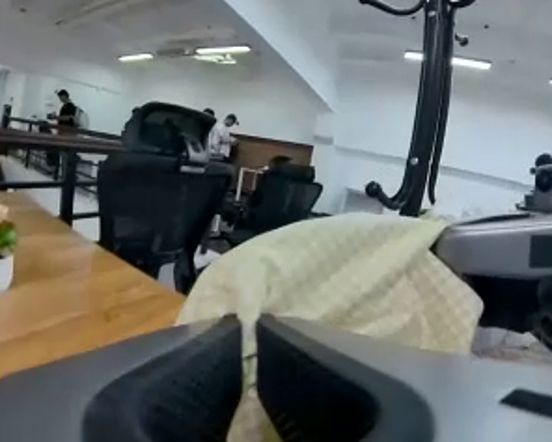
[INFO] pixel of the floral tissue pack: Not in frame.
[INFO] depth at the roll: No roll visible.
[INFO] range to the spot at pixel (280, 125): 5.38 m.
